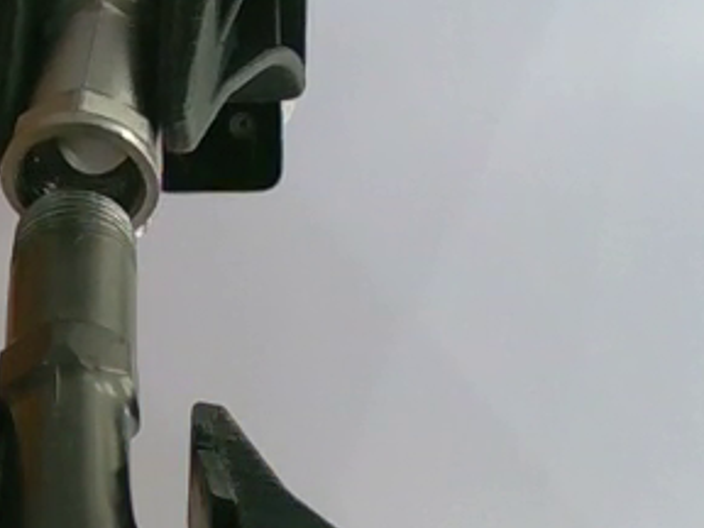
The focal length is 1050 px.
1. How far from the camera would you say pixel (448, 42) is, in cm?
Looks like 94.0 centimeters.
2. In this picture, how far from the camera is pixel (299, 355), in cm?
About 87.1 centimeters.
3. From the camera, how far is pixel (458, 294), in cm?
About 91.2 centimeters from the camera.
